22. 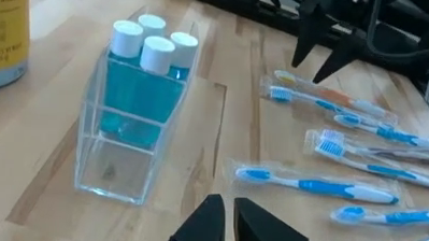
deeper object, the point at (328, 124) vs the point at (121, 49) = the point at (328, 124)
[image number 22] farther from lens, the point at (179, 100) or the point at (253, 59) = the point at (253, 59)
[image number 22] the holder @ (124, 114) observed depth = 10.8 inches
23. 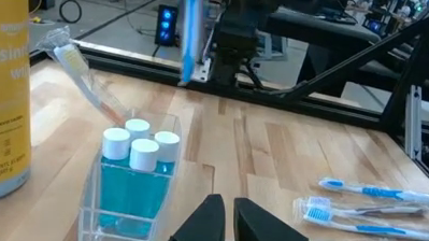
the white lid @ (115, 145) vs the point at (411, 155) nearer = the white lid @ (115, 145)
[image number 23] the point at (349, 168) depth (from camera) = 22.3 inches
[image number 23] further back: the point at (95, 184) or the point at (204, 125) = the point at (204, 125)
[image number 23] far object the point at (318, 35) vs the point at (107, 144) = the point at (318, 35)
